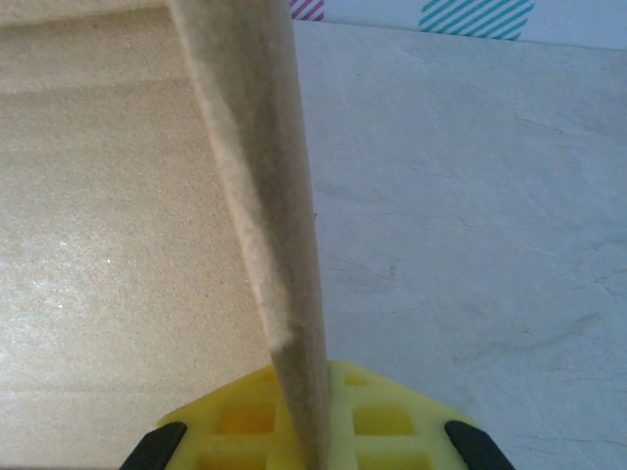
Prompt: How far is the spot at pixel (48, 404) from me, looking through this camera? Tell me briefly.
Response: 14.7 cm.

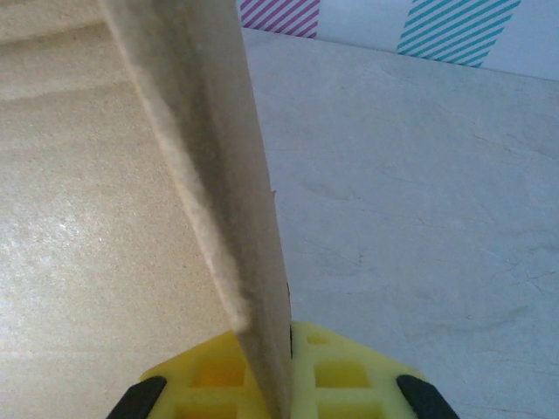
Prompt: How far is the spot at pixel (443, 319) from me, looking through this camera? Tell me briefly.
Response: 24.9 cm.

